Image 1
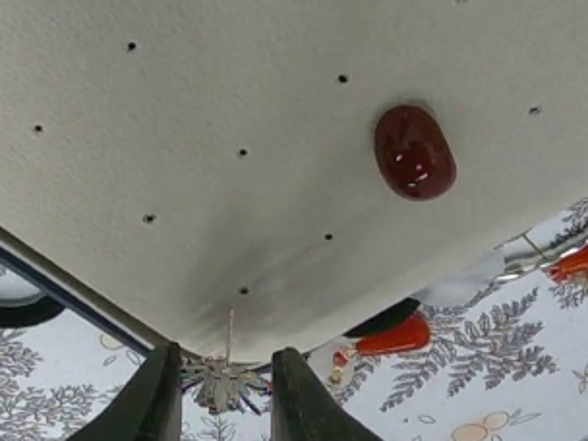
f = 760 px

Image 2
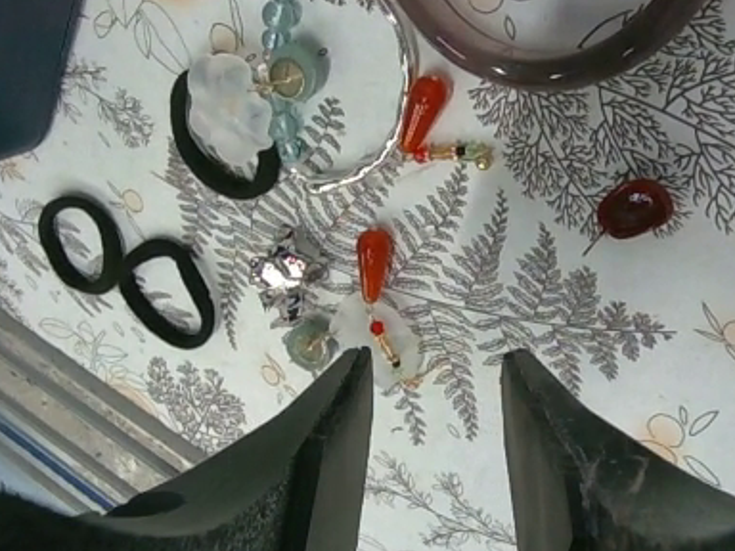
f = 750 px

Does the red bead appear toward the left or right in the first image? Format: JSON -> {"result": "right"}
